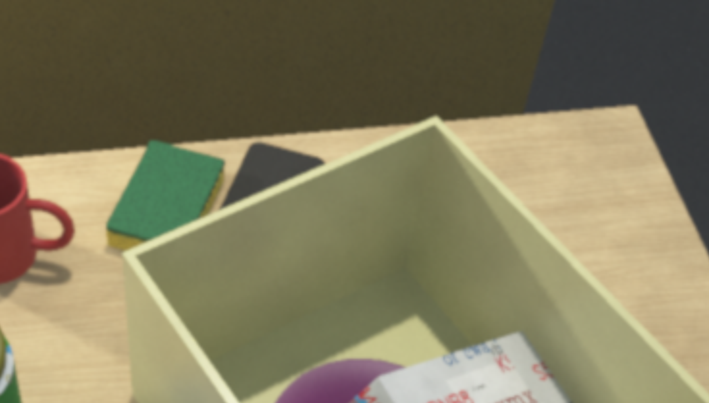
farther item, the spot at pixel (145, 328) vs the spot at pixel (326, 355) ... The spot at pixel (326, 355).
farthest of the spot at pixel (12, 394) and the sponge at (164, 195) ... The sponge at (164, 195).
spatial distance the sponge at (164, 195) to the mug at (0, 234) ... 149 millimeters.
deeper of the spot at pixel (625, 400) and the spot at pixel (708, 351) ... The spot at pixel (708, 351).
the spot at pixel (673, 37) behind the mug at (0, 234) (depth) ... 1539 millimeters.
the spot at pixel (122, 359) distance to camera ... 981 millimeters.
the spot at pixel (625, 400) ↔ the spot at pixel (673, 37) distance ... 1750 millimeters.
